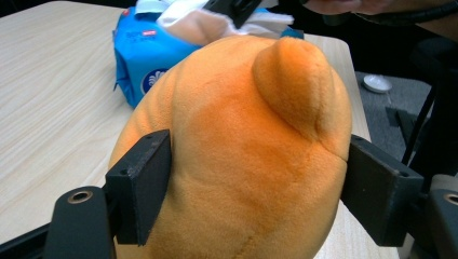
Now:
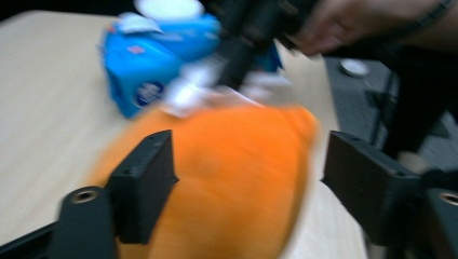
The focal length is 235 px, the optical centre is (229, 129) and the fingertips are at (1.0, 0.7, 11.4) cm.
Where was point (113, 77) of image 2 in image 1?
[123, 60]
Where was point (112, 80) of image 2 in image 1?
[122, 64]
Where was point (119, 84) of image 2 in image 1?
[128, 69]
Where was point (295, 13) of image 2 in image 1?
out of view
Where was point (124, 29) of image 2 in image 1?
[136, 9]
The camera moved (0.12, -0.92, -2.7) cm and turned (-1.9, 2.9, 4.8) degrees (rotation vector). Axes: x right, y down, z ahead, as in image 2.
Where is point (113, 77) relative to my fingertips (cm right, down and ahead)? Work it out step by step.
Match in image 1: (123, 60)
Lens distortion: small
Without the rotation = (123, 60) rotated by (1.9, -2.9, -4.8) degrees = (101, 60)
Parallax in y = 60 - 77 = -17 px
Pixels from centre = 60 - 129 = -69 px
Depth = (focal length · move down - pixels from centre · move ahead) / parallax = (235 · (-0.92) - (-69) · (-2.7)) / (-17) = (-216.2 - 186.3) / (-17) = -402.5 / (-17) = 23.7 cm
Right of the camera = (x - centre x) · depth / focal length = (113 - 229) · 23.7 / 235 = -11.7 cm
Down from the camera = (y - centre y) · depth / focal length = (77 - 129) · 23.7 / 235 = -5.2 cm
From the fingertips = (right, down, depth) - fingertips = (-11.7, -5.2, 23.7) - (1.0, 0.7, 11.4) = (-12.7, -5.9, 12.3) cm
Between the fingers? no
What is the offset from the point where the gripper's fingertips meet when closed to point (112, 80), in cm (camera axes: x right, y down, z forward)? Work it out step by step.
Match in image 1: (122, 64)
Lens distortion: small
Without the rotation = (122, 64) rotated by (1.9, -2.9, -4.8) degrees = (101, 64)
Parallax in y = 64 - 80 = -16 px
Pixels from centre = 64 - 129 = -65 px
Depth = (focal length · move down - pixels from centre · move ahead) / parallax = (235 · (-0.92) - (-65) · (-2.7)) / (-16) = (-216.2 - 175.5) / (-16) = -391.7 / (-16) = 24.5 cm
Right of the camera = (x - centre x) · depth / focal length = (112 - 229) · 24.5 / 235 = -12.2 cm
Down from the camera = (y - centre y) · depth / focal length = (80 - 129) · 24.5 / 235 = -5.1 cm
From the fingertips = (right, down, depth) - fingertips = (-12.2, -5.1, 24.5) - (1.0, 0.7, 11.4) = (-13.2, -5.8, 13.1) cm
Between the fingers? no
